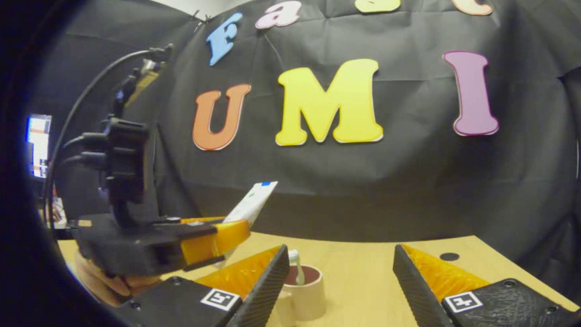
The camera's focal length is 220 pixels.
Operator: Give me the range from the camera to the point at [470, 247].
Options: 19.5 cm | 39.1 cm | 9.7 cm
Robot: 39.1 cm
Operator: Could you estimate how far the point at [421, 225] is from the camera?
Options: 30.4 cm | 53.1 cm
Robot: 53.1 cm
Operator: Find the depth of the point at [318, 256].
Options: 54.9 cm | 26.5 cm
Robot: 54.9 cm
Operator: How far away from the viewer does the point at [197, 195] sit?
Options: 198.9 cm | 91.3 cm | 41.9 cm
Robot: 91.3 cm
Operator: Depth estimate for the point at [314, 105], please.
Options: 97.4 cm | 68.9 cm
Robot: 68.9 cm
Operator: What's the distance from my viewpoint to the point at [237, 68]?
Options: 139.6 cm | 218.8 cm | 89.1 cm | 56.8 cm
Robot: 89.1 cm
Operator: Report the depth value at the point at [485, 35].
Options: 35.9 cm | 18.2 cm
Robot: 35.9 cm
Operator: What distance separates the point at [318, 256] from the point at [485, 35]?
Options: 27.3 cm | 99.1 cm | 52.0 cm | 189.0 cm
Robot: 99.1 cm
